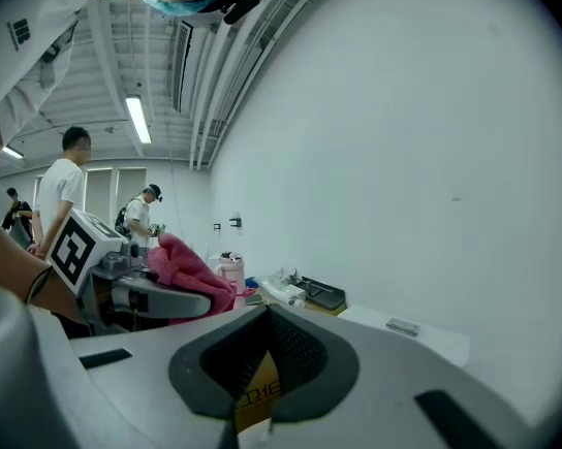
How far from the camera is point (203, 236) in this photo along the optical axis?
3.542 metres

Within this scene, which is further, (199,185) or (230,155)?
(199,185)

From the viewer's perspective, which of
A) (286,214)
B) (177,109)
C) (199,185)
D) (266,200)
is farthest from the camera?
(199,185)

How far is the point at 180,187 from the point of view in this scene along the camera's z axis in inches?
133.72

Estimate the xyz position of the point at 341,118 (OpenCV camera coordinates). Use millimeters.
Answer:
(289, -496, 635)

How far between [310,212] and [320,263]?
28.1 cm

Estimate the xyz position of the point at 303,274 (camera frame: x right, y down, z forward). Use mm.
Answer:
(135, 294, 899)

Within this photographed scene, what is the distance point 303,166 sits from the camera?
0.881 m

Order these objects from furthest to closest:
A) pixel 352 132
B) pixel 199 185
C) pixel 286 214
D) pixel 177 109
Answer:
pixel 199 185
pixel 177 109
pixel 286 214
pixel 352 132

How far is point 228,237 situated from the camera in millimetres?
2240

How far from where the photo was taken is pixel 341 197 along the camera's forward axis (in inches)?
26.58

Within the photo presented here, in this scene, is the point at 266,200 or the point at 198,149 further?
the point at 198,149

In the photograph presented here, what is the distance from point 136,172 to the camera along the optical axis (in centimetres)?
287.3

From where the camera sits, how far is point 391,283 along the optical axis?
18.98 inches

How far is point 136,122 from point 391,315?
3.314 metres

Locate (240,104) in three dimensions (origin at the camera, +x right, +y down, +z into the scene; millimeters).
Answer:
(-520, -1635, 1777)

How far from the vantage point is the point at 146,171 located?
2994 mm

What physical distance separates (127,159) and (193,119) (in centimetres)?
271.3

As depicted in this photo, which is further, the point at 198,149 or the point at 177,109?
the point at 198,149

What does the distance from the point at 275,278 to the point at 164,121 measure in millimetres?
3267

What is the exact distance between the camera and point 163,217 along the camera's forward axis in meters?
3.124

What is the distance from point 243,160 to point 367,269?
1620mm

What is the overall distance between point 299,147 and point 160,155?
395.1 cm
